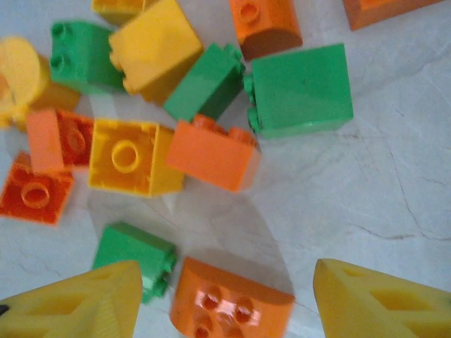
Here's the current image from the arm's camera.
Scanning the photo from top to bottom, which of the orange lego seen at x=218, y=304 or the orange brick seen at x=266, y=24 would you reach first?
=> the orange brick
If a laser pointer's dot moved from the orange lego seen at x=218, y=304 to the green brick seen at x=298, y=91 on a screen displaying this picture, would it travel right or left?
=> right
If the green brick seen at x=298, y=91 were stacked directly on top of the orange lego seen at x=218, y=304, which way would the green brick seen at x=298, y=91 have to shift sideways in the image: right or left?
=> left
